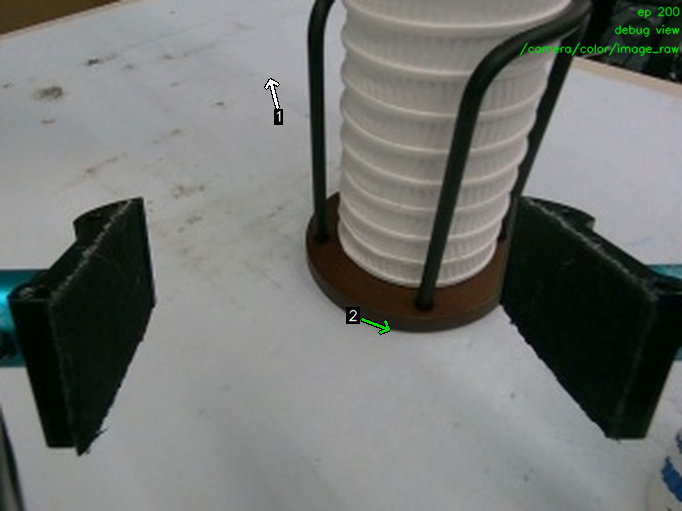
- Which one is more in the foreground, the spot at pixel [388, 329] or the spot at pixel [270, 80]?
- the spot at pixel [388, 329]
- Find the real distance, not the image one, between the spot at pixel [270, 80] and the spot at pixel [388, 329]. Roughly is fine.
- 277 mm
